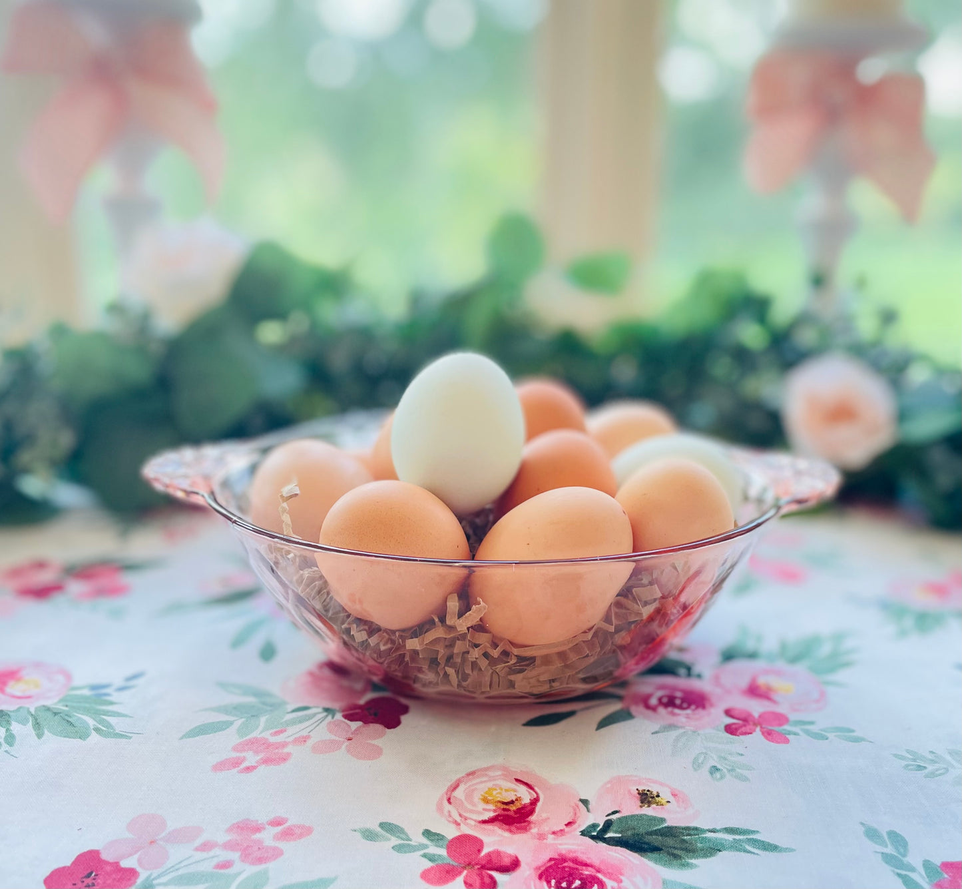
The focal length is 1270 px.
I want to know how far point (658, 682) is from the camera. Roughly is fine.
About 19 inches
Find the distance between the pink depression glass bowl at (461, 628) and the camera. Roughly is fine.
About 16 inches
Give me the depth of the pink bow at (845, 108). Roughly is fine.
About 29 inches
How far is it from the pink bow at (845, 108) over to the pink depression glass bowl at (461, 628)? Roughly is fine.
About 18 inches
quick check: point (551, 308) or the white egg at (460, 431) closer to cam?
The white egg at (460, 431)
